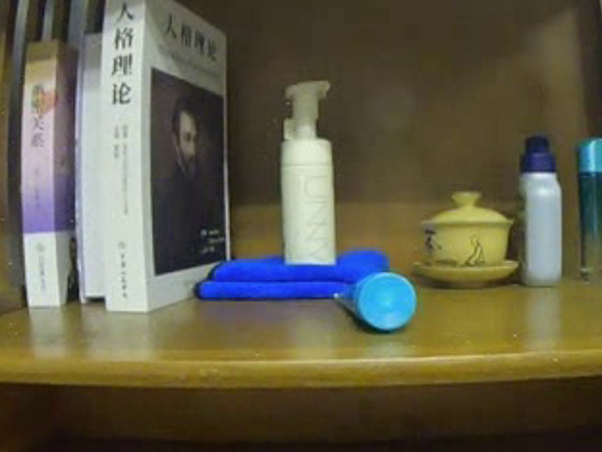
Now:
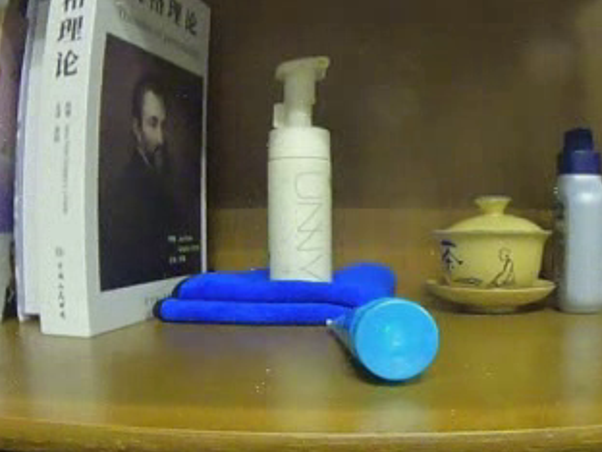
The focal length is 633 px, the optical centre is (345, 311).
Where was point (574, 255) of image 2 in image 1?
[533, 240]
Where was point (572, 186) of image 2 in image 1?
[531, 183]
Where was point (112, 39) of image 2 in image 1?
[156, 72]
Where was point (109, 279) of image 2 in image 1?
[160, 266]
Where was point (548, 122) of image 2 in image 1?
[515, 126]
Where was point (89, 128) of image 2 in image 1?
[143, 146]
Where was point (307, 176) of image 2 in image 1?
[314, 180]
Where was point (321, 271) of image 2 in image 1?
[327, 256]
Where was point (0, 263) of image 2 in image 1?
[65, 256]
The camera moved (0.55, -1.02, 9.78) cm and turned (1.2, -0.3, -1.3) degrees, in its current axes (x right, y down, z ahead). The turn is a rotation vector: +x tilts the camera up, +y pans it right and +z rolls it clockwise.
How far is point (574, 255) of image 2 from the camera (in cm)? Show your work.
Same point in image 1: (533, 240)
Lens distortion: too large to triangulate
Estimated depth ≈ 39.7 cm
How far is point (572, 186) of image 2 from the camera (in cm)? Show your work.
Same point in image 1: (531, 183)
Lens distortion: too large to triangulate
Estimated depth ≈ 39.4 cm
